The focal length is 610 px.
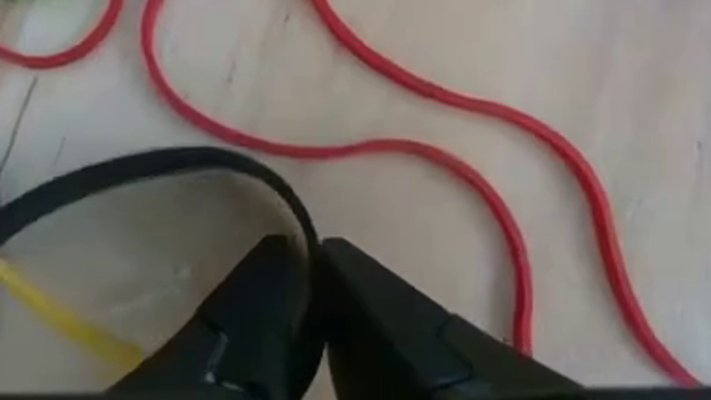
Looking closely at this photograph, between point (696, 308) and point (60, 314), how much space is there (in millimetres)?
118

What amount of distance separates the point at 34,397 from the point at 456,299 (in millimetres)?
92

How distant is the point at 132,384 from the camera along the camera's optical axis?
0.059 m

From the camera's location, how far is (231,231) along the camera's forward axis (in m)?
0.108

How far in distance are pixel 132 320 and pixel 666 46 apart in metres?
0.118

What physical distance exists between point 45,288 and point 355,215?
0.056m

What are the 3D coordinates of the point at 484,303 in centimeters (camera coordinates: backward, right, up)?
(-11.9, 2.3, -1.9)

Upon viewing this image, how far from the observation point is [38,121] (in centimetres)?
10.1

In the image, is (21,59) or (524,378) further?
(21,59)

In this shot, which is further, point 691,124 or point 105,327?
point 691,124

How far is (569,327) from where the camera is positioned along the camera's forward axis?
122 mm

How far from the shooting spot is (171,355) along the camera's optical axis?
6.4cm

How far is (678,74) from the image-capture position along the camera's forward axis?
0.133 m

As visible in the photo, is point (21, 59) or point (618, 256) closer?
point (21, 59)

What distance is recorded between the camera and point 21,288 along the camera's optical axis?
0.098 m

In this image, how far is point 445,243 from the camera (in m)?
0.118

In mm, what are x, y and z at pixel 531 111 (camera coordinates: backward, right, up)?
(-124, 33, 17)
